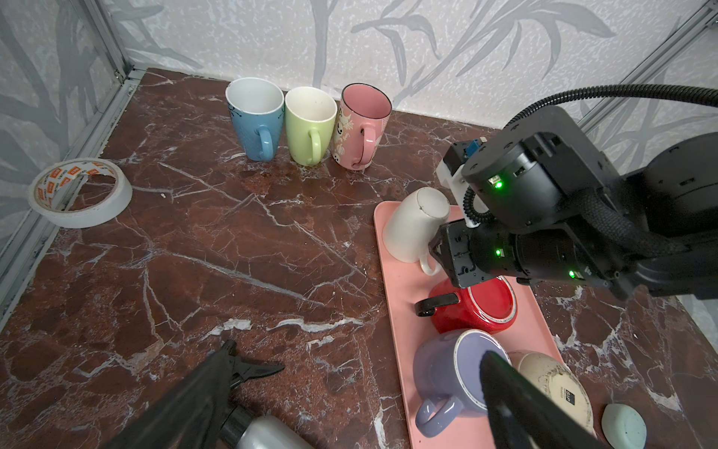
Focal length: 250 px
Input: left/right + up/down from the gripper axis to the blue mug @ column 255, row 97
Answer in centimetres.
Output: left 16.1; up 7.6
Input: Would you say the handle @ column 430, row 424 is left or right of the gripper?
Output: right
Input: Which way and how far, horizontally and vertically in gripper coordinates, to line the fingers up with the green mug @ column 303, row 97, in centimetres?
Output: left 8.6; up 7.5
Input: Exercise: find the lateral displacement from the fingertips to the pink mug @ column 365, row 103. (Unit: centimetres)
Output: right 1.9
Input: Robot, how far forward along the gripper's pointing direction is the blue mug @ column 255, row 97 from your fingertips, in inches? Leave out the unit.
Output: 15.5
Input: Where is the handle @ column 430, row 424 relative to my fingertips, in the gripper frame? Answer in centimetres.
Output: right 7.7; down 20.4; forward 8.4
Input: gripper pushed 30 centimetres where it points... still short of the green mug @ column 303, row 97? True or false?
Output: true
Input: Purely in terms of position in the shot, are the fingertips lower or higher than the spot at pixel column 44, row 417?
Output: higher
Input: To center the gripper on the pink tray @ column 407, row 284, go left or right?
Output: right
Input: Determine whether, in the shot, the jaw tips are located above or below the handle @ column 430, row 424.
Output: above
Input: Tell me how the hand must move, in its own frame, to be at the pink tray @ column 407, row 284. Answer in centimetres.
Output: right 8.3; down 17.0; forward 25.3
